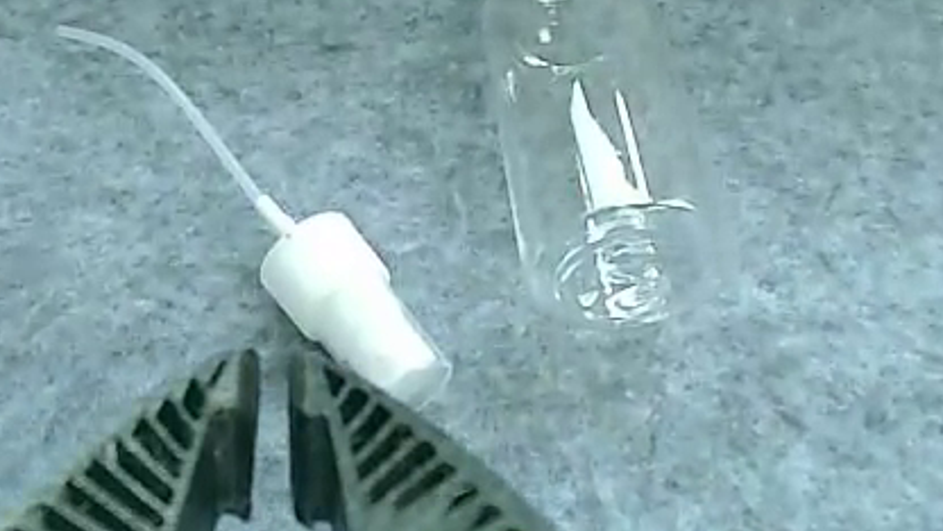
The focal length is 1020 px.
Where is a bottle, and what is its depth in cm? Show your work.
Location: (613, 191)
Edges: (500, 137), (687, 104)
Size in pixels = sqrt((687 - 500)**2 + (137 - 104)**2) = 190 px
Physical size ~ 4.9 cm
Distance = focal length * physical size / size in pixels = 1020 * 4.9 / 190 = 26.3 cm
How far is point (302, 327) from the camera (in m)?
0.209
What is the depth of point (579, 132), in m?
0.252
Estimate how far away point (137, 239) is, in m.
0.235
